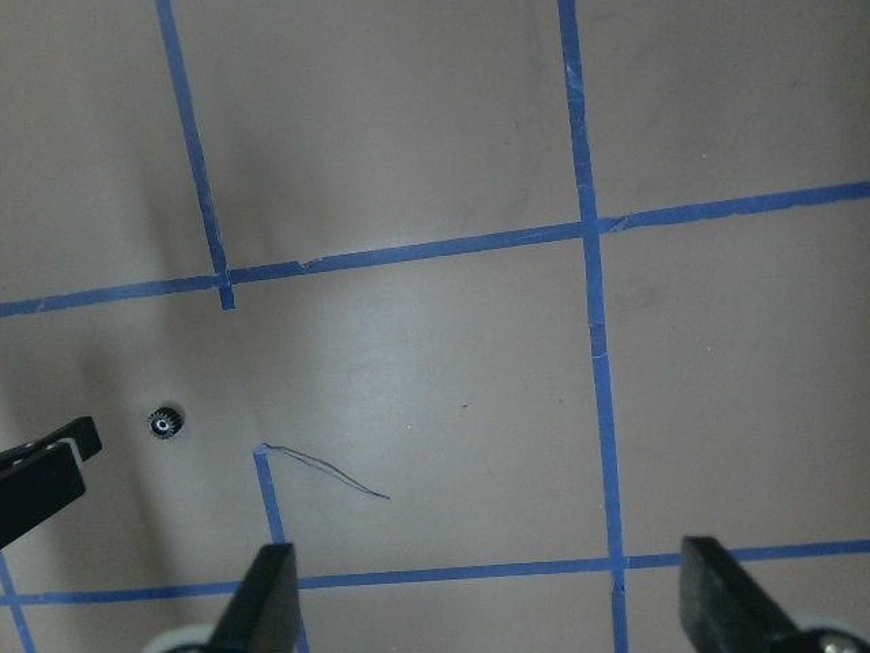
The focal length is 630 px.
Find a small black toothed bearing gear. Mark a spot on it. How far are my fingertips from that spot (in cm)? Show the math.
Where the fingertips would meet: pixel (484, 554), depth ≈ 16.0 cm
Small black toothed bearing gear: pixel (165, 422), depth ≈ 45.5 cm
Forward = object depth − fingertip depth = 45.5 − 16.0 = 29.5 cm
Right of the fingertips ≈ -20.8 cm
Down from the fingertips ≈ 1.1 cm
Total distance = √(forward² + right² + down²) = √(29.5² + (-20.8)² + 1.1²) = 36.1 cm
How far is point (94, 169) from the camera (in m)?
0.422
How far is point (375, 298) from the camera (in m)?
0.424
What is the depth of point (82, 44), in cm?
40.2
